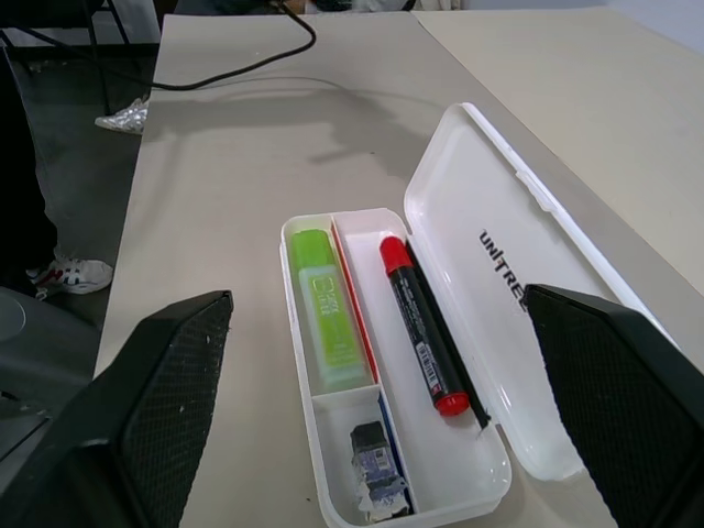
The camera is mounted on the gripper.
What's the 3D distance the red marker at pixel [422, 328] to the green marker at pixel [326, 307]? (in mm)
About 55 millimeters.
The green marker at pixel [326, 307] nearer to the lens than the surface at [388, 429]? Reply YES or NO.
NO.
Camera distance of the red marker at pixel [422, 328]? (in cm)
About 22.9 centimeters.
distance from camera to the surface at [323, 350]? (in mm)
About 229 millimeters.
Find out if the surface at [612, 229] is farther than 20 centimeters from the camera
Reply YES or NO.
YES.
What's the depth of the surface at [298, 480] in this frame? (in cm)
About 18.7 centimeters.
